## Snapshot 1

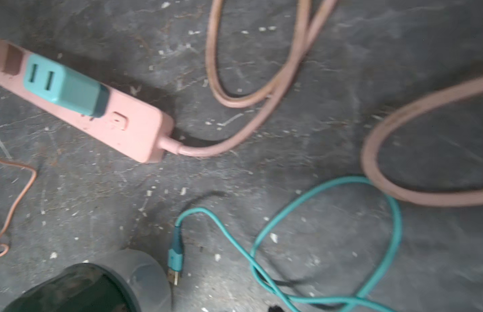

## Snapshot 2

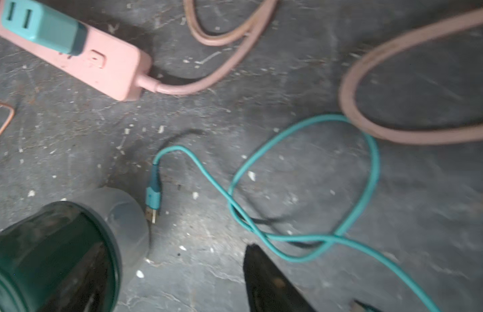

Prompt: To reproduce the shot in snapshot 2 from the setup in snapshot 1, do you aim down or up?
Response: down

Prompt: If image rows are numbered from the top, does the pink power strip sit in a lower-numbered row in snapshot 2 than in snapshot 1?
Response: yes

